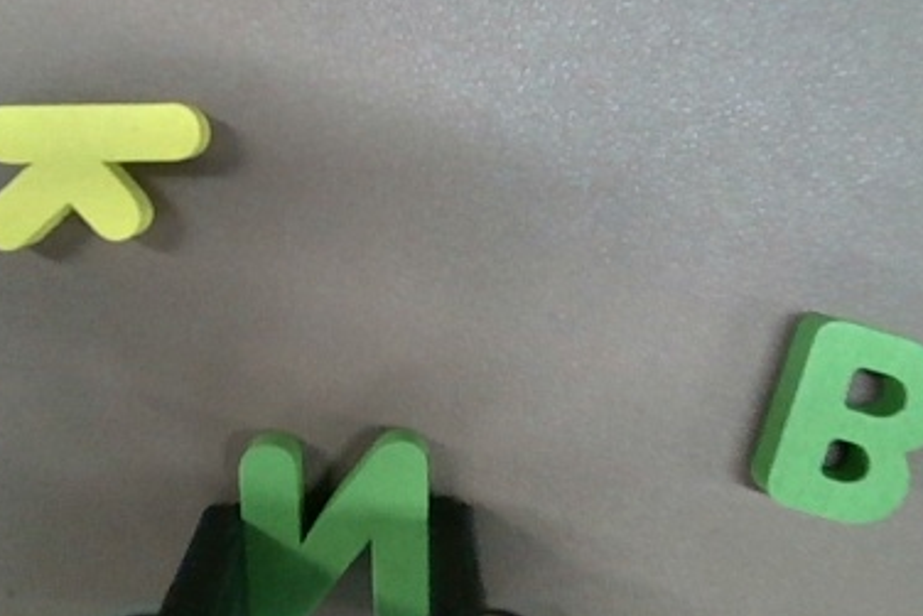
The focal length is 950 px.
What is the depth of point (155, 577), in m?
0.155
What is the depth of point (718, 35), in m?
0.150
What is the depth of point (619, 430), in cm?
15.5
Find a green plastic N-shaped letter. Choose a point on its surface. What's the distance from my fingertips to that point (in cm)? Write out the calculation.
Where the fingertips would meet: at (337, 555), depth ≈ 16.4 cm
Green plastic N-shaped letter: at (376, 511), depth ≈ 14.7 cm
Ahead = object depth - fingertip depth = 14.7 - 16.4 = -1.7 cm
Right of the fingertips ≈ 0.7 cm
Down from the fingertips ≈ -1.3 cm
Total distance = √(ahead² + right² + down²) = √((-1.7)² + 0.7² + (-1.3)²) = 2.3 cm
